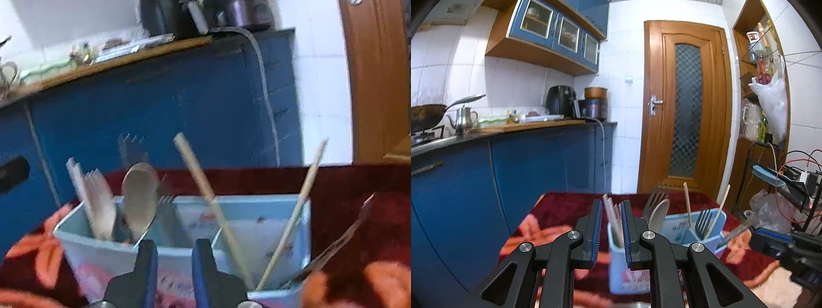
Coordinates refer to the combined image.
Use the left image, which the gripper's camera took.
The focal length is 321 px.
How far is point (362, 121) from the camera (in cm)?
120.5
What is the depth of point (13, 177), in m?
0.197
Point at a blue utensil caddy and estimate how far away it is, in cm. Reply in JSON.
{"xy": [118, 254], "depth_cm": 21.0}
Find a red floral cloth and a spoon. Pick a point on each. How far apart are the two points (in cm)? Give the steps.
Red floral cloth: pixel (406, 249), depth: about 25.1 cm
Spoon: pixel (140, 197), depth: about 25.1 cm
Difference in the image plane: about 26.6 cm
Depth difference = 25.1 - 25.1 = 0.0 cm
Straight-line distance = sqrt(difference in the image plane^2 + depth difference^2) = sqrt(26.6^2 + 0.0^2) = 26.6 cm
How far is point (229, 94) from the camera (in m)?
1.161
